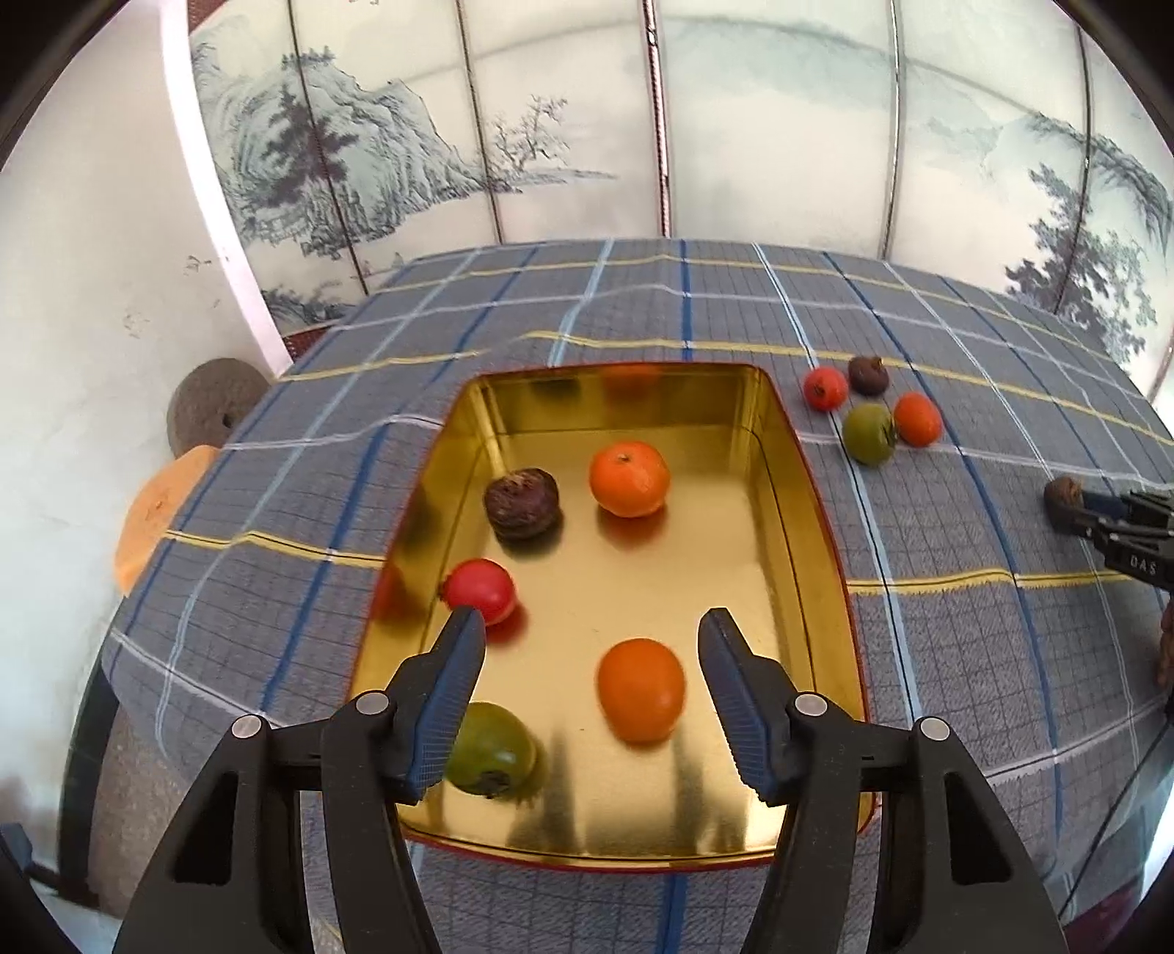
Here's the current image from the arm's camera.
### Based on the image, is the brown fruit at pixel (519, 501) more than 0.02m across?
yes

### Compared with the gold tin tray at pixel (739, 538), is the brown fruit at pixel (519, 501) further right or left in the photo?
left

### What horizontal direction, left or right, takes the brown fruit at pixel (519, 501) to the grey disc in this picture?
left

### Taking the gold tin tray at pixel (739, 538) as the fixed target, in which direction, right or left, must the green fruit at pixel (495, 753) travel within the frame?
right

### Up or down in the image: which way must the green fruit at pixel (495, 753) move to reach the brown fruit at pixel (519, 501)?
up

